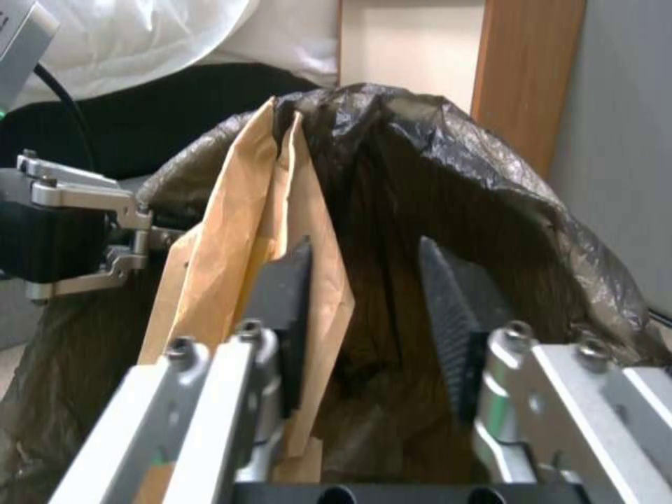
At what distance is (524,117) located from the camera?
0.63 m

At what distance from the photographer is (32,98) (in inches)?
19.61

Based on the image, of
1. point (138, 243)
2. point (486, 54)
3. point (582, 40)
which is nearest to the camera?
point (138, 243)

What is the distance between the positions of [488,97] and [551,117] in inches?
9.81

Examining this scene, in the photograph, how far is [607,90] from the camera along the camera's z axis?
66.9cm

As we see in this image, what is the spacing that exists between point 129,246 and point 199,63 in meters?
0.50

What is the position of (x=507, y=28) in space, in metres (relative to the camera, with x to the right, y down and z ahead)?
(0.258, -0.250, 0.516)

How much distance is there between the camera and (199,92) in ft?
2.09

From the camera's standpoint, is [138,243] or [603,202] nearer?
[138,243]

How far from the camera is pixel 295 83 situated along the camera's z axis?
2.496 ft

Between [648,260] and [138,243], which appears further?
[648,260]

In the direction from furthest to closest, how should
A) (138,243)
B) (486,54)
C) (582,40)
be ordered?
(582,40) → (486,54) → (138,243)

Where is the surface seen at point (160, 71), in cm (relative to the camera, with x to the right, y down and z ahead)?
(-29.4, -22.1, 56.9)

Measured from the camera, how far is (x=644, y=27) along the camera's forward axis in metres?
0.60

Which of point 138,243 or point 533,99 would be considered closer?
point 138,243

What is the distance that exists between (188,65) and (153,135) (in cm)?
11.5

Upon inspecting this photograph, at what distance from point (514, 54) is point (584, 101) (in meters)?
0.27

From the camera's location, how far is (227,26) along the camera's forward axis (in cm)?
58.7

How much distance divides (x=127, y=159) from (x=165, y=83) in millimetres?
121

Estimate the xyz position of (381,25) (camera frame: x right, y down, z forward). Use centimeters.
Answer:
(8.5, -31.9, 65.2)

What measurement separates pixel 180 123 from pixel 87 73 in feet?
0.49

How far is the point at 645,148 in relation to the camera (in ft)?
2.11

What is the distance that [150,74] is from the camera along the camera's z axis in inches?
22.25
